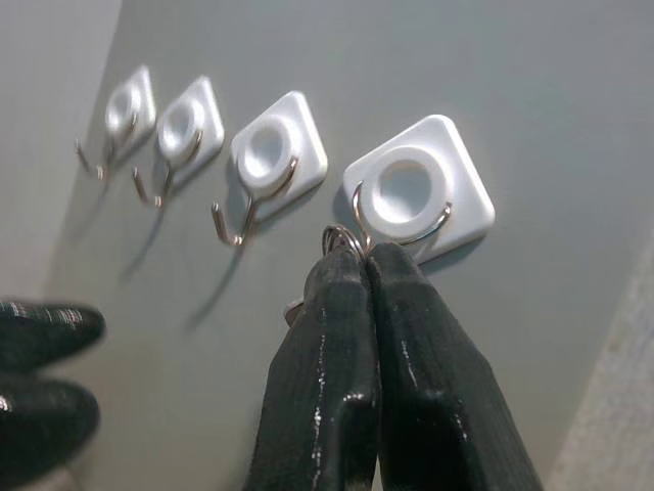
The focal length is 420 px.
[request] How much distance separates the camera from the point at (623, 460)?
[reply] 0.100 m, roughly.
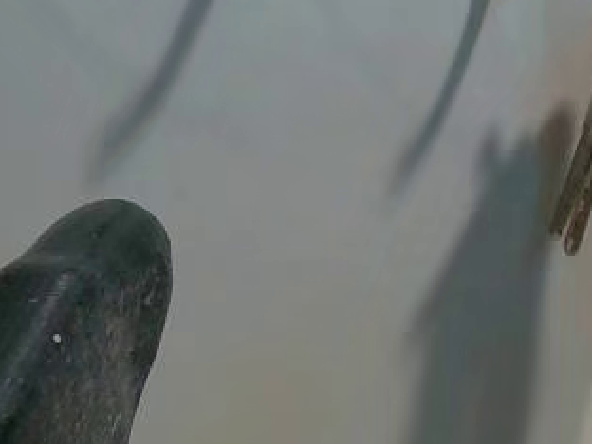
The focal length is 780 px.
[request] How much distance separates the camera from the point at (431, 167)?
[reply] 0.183 m, roughly.
